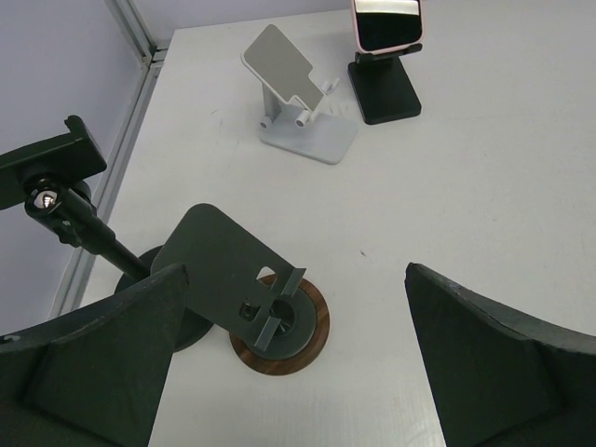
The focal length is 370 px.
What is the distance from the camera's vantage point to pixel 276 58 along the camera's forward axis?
37.3 centimetres

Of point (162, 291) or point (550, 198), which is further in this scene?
point (550, 198)

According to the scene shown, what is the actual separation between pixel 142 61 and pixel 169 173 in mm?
310

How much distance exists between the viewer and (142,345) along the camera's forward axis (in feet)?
0.353

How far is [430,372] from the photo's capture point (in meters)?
0.121

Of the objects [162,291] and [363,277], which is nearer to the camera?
[162,291]

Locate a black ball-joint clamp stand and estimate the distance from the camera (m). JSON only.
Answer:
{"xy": [55, 177], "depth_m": 0.235}

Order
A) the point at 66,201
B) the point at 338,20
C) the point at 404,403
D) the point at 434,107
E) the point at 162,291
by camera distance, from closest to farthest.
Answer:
1. the point at 162,291
2. the point at 66,201
3. the point at 404,403
4. the point at 434,107
5. the point at 338,20

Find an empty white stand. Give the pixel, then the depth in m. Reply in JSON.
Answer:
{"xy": [298, 102], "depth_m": 0.386}

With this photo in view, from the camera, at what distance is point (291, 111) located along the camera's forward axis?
1.503 ft

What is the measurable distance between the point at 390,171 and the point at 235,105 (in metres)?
0.236

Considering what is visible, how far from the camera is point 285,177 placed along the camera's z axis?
423mm

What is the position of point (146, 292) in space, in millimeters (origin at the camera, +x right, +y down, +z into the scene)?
(-46, 19, 110)

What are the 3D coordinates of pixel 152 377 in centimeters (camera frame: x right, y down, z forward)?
(-4.6, 4.7, 11.4)

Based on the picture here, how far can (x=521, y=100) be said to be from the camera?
0.431 m

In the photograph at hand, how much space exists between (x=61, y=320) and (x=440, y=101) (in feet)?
1.522

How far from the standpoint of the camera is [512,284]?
325mm

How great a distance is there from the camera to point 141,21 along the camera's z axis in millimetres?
607

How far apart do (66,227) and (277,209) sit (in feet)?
0.701
